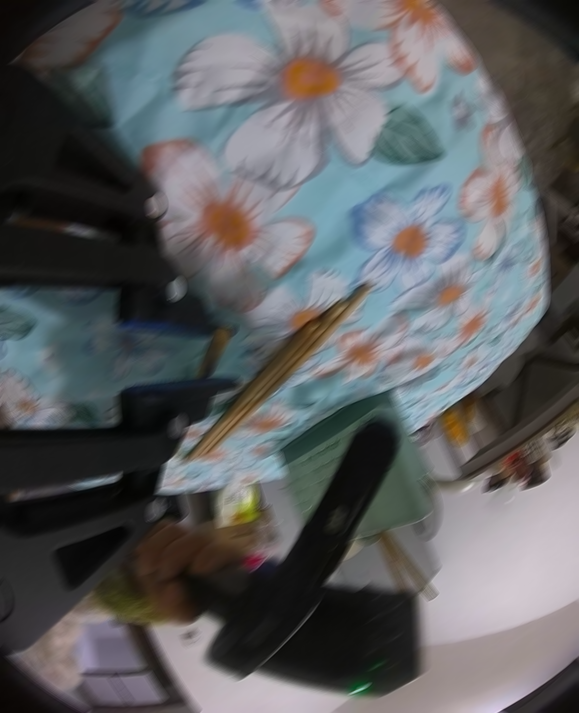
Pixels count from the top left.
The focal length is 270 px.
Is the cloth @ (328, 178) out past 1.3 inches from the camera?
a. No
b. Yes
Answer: b
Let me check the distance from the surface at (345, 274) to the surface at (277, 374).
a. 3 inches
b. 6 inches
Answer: a
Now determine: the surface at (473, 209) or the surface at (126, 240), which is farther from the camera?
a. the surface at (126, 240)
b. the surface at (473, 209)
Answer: b
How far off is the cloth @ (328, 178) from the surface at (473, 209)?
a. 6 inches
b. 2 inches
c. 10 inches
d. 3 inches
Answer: d
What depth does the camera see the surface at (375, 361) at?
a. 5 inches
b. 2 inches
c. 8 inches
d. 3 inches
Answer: c
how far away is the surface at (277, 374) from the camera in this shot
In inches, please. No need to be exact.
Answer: 7 inches
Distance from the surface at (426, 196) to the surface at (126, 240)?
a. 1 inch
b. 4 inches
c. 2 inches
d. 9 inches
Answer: b
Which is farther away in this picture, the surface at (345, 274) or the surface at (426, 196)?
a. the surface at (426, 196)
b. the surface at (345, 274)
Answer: b
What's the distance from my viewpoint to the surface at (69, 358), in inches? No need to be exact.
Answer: 4 inches
